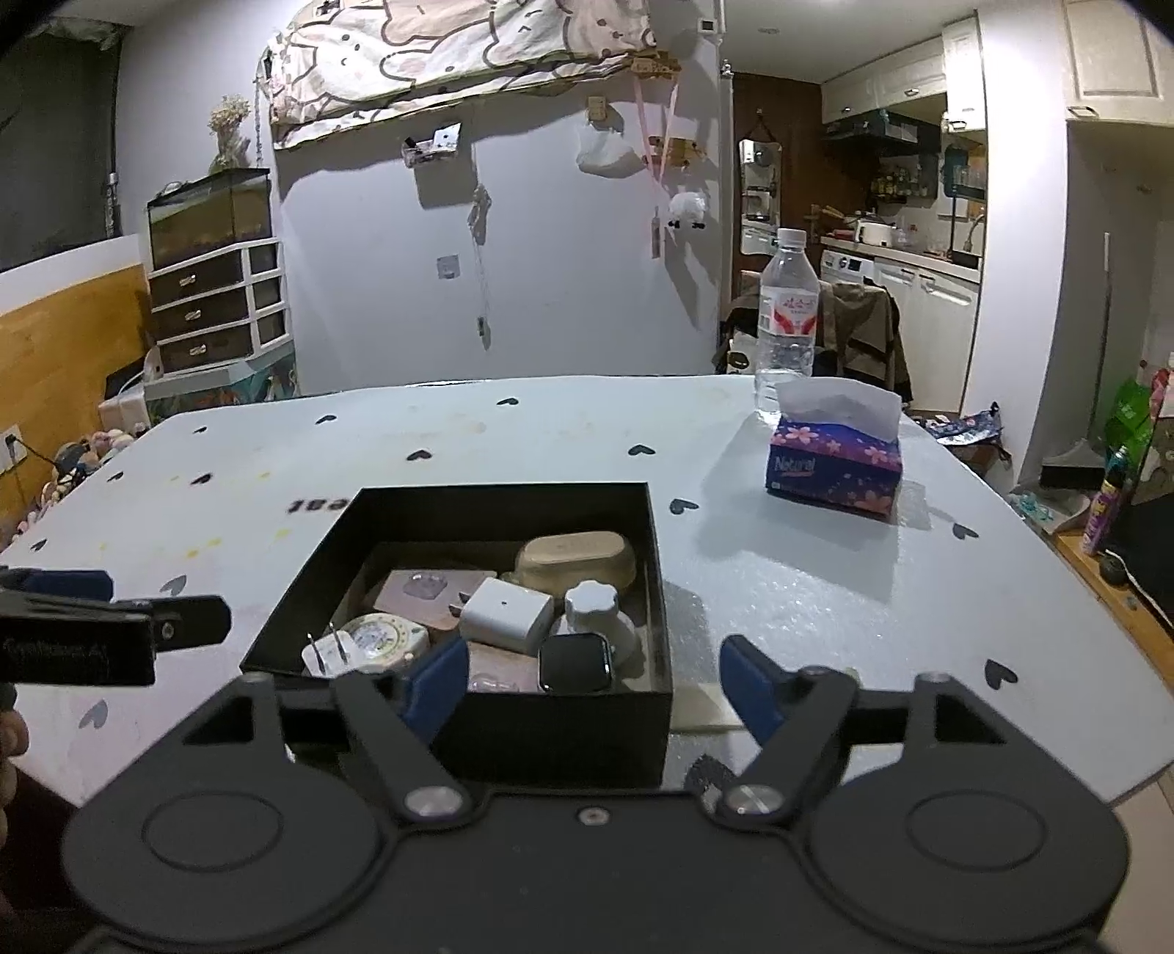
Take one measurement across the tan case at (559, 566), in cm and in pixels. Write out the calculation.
Actual span ≈ 7.5 cm
Endpoints: (512, 573), (636, 557)
Span in the image = √((636 - 512)² + (573 - 557)²) = 125 px
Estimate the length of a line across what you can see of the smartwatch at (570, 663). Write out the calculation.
Actual span ≈ 3.6 cm
Endpoints: (538, 665), (612, 662)
Span in the image = √((612 - 538)² + (665 - 662)²) = 74 px
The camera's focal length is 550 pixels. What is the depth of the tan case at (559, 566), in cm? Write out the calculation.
Depth = focal length × actual span / span in the image = 550 × 7.5 / 125 = 33.0 cm
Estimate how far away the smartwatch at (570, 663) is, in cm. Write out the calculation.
Depth = focal length × actual span / span in the image = 550 × 3.6 / 74 = 26.8 cm
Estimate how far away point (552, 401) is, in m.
0.672
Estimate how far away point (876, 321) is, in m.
1.122
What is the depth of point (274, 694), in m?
0.074
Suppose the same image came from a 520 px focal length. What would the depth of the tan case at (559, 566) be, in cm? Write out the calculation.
Depth = focal length × actual span / span in the image = 520 × 7.5 / 125 = 31.2 cm
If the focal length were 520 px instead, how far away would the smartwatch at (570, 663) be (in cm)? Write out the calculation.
Depth = focal length × actual span / span in the image = 520 × 3.6 / 74 = 25.3 cm
